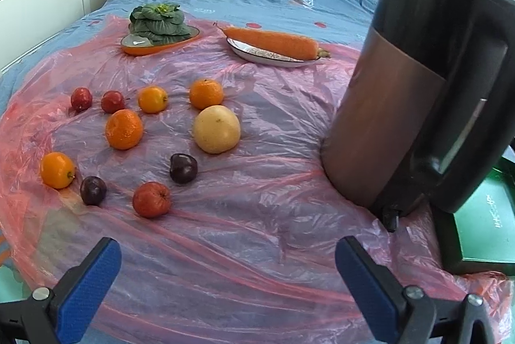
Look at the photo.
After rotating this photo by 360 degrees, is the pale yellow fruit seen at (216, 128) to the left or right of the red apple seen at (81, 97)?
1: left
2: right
2: right
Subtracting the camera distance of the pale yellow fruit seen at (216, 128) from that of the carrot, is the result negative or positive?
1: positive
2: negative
1: positive
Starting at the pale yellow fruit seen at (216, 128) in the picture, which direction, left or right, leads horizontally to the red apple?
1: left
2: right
1: left
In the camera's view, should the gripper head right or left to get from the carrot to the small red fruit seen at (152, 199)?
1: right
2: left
2: left
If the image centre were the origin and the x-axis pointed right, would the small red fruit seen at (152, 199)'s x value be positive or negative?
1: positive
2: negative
2: negative
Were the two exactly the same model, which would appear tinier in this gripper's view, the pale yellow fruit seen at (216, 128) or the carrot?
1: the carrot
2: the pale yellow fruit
1: the carrot
